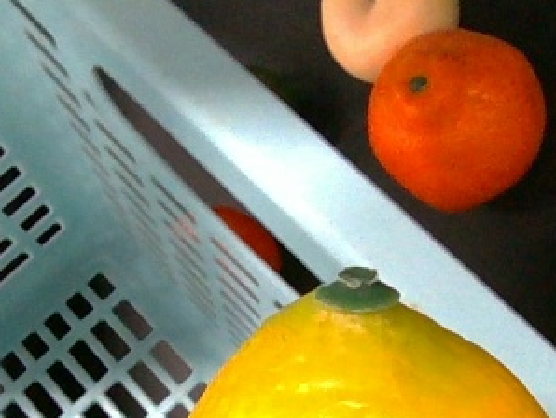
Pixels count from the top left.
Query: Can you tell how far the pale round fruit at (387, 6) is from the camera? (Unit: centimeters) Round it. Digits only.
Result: 43
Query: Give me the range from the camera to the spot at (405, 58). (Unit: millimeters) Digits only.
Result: 391
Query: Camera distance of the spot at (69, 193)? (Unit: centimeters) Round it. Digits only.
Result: 31
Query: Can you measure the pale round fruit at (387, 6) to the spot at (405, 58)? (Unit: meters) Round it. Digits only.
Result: 0.06
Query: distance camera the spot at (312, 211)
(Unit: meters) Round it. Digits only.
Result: 0.15
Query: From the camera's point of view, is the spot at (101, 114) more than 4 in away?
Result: yes
